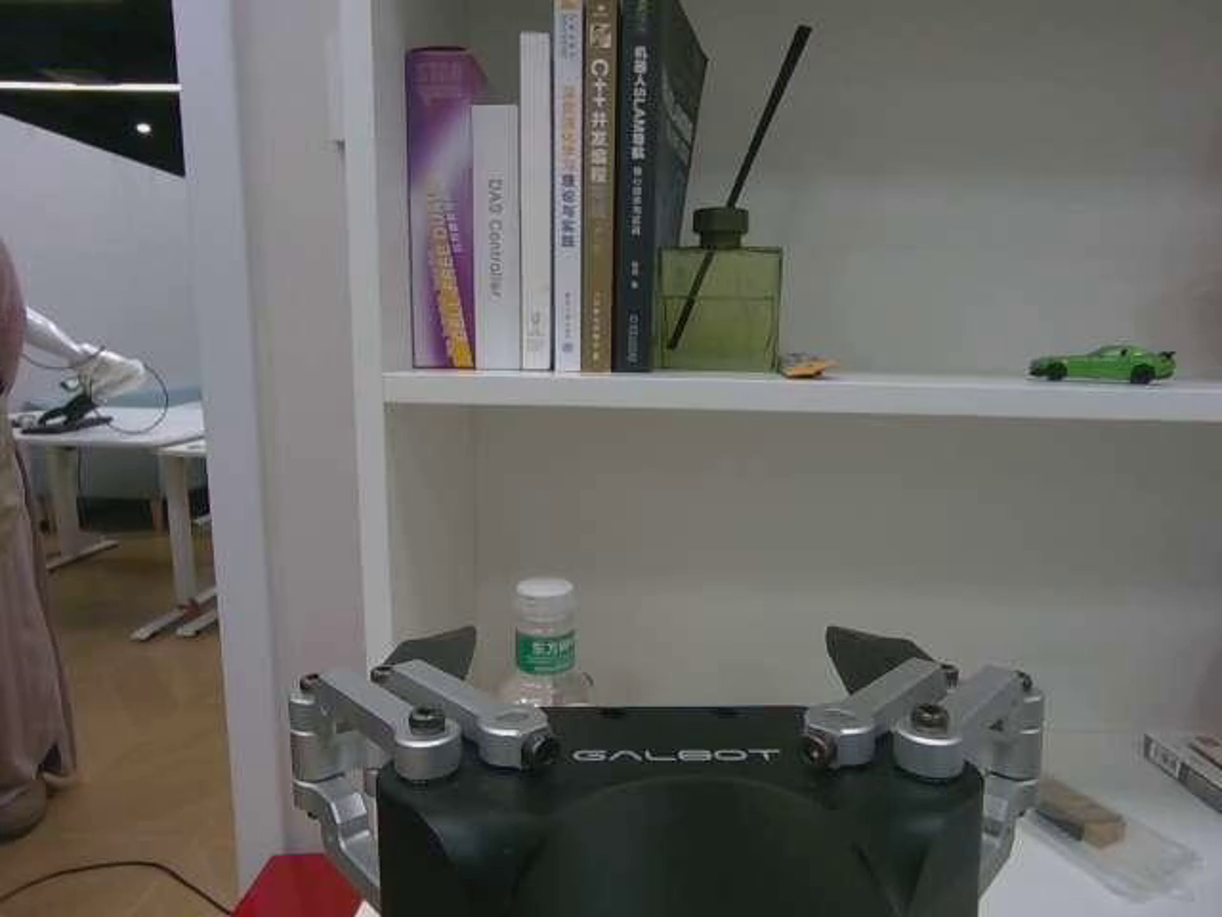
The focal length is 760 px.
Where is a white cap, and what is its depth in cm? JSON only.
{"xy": [545, 600], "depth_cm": 49.7}
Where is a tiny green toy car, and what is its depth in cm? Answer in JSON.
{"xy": [1131, 363], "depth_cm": 48.8}
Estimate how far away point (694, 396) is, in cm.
44.9
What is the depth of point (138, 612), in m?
2.979
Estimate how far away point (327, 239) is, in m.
0.688
